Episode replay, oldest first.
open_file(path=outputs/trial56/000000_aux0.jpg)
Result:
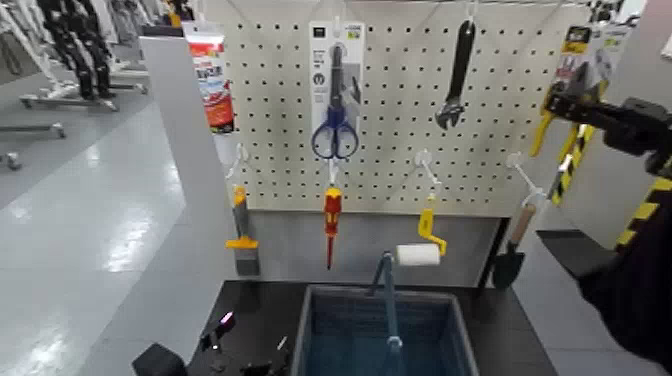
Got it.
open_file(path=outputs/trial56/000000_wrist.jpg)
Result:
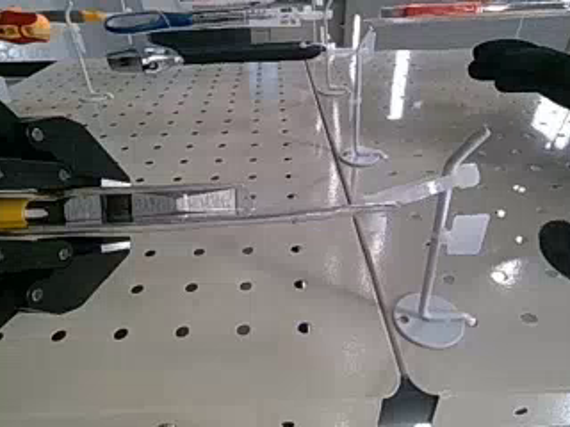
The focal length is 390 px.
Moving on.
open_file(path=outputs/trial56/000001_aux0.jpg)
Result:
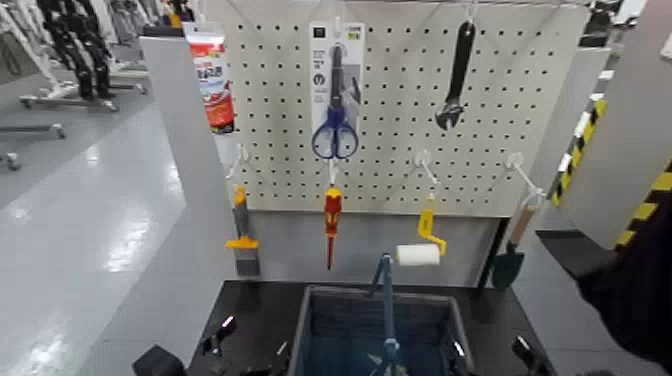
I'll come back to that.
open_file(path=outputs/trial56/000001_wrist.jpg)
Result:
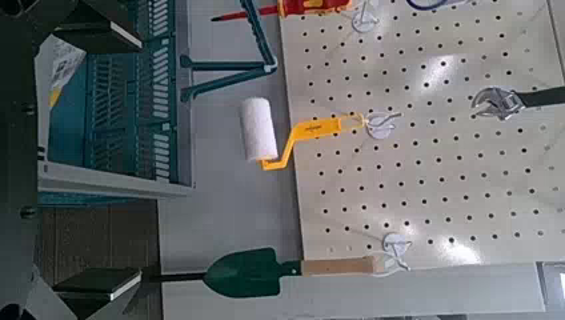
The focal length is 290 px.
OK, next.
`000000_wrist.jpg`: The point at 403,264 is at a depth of 219 mm.
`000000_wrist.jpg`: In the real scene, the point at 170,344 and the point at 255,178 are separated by 153 mm, point to point.
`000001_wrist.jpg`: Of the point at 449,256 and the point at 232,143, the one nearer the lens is the point at 449,256.
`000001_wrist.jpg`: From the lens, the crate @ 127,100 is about 373 mm away.
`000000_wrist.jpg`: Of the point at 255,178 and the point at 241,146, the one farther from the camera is the point at 241,146.
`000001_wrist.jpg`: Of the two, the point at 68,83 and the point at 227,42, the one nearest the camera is the point at 68,83.
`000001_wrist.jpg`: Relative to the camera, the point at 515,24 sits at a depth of 425 mm.
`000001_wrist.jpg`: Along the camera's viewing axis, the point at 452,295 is 428 mm out.
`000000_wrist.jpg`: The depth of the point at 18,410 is 154 mm.
